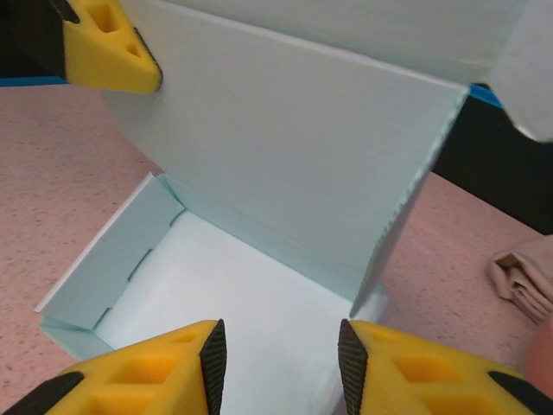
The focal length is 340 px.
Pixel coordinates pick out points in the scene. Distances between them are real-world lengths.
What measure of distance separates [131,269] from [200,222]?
5.8cm

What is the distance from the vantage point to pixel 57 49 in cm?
13.6

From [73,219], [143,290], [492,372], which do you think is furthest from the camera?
[73,219]

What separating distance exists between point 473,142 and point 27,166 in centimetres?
64.9

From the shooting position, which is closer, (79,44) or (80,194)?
(79,44)

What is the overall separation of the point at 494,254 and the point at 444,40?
0.45 metres

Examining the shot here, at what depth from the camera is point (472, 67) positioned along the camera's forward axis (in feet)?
0.27

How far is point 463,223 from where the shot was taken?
49.5cm

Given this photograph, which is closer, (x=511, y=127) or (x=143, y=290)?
(x=143, y=290)

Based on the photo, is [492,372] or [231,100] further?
[231,100]

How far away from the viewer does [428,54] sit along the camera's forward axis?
0.09 metres

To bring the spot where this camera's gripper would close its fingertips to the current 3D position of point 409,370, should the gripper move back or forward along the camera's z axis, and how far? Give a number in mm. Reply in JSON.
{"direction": "back", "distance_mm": 22}

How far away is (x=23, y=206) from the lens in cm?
35.5

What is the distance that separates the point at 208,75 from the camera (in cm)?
13.3

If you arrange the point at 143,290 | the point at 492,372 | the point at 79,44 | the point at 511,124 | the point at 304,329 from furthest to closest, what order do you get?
the point at 511,124 → the point at 143,290 → the point at 304,329 → the point at 79,44 → the point at 492,372

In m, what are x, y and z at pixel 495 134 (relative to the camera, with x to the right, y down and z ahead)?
(0.344, -0.121, 0.529)

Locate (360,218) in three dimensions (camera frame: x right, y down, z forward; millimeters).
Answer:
(33, 3, 134)

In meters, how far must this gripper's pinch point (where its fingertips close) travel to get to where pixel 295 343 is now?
0.12

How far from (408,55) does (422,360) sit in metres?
0.07

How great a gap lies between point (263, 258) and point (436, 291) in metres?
0.24

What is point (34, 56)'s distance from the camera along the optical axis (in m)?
0.15

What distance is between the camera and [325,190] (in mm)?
135

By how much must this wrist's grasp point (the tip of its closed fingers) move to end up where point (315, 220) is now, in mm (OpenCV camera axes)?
(16, -31, 58)

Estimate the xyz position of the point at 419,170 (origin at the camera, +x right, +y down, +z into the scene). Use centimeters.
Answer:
(4.3, -1.2, 10.3)

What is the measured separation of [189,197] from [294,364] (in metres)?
0.12

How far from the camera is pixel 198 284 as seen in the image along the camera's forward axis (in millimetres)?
230

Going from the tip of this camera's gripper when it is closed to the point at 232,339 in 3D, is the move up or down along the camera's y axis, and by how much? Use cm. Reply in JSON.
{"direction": "down", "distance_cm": 4.5}
